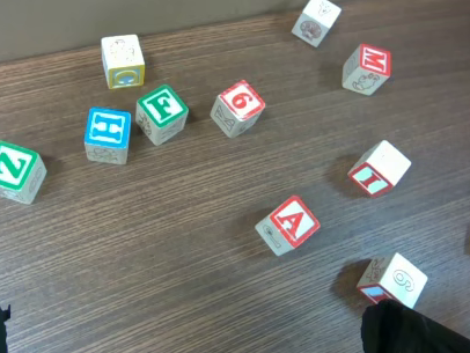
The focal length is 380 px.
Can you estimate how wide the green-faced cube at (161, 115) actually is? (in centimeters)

3.9 centimeters

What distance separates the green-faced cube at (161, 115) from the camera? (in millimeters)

285 millimeters

